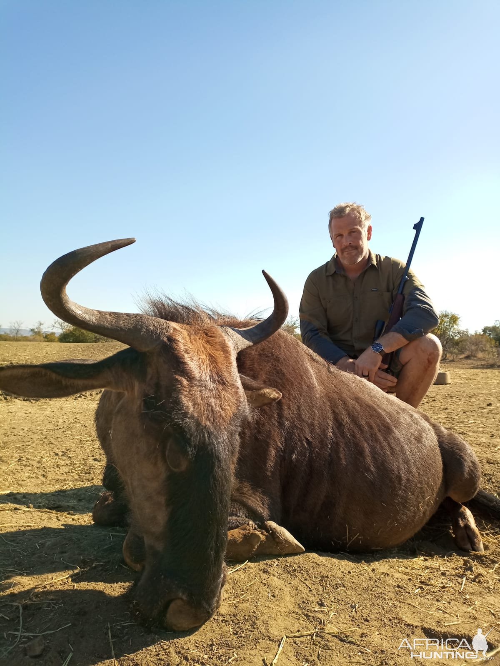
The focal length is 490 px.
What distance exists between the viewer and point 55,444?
6.73 metres

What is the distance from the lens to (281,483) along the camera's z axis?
12.0 feet

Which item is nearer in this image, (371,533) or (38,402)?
(371,533)

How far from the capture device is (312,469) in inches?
149

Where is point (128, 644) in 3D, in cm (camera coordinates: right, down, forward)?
(-56, 142, 222)

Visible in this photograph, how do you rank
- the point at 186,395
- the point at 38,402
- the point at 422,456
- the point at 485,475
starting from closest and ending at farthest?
the point at 186,395 < the point at 422,456 < the point at 485,475 < the point at 38,402

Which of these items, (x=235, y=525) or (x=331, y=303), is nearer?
(x=235, y=525)

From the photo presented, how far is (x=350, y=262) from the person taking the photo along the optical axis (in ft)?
19.5

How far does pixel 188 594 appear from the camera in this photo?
2.25 metres

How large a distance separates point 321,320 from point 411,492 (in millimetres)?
2520

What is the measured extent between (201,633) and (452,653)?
4.31ft

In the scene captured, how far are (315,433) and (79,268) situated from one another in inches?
89.0

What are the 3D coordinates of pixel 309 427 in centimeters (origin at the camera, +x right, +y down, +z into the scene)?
(47, 74, 384)

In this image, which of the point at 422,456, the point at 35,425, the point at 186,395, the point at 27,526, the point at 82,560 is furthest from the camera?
the point at 35,425

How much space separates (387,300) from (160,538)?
14.8ft

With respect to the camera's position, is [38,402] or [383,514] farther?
[38,402]

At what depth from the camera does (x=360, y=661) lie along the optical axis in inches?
90.6

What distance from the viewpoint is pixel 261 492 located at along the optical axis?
3.43 meters

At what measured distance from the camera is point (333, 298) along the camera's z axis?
20.0 ft

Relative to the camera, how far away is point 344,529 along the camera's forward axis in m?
3.83

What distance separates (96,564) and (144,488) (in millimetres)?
773

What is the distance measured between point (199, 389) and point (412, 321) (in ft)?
11.5

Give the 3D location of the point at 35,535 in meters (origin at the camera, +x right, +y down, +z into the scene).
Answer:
(-1.51, 1.43, 3.45)
